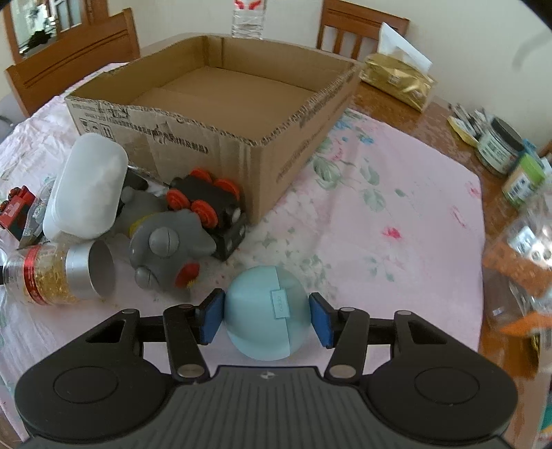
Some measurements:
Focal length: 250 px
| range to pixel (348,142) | 0.269 m |
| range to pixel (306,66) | 0.293 m |
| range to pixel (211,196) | 0.156 m |
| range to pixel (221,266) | 0.178 m |
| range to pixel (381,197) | 0.225 m |
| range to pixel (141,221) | 0.142 m |
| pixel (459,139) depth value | 0.326 m |
